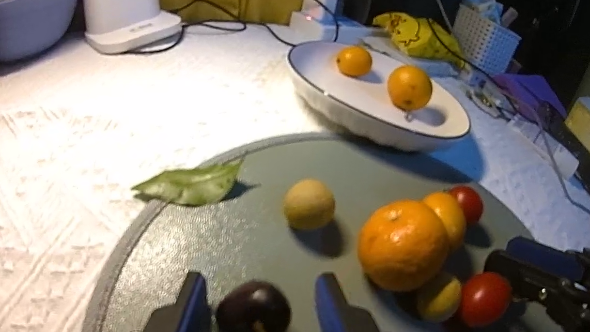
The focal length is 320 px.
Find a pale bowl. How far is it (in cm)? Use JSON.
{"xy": [28, 14], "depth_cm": 20.2}
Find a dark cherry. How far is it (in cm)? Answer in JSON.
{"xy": [253, 316], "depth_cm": 10.8}
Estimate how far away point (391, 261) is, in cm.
12.4
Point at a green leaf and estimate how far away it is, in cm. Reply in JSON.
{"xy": [190, 184], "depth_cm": 16.9}
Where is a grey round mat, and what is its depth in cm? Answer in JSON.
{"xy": [168, 261], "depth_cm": 13.9}
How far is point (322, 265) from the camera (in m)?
0.151
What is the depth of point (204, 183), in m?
0.169
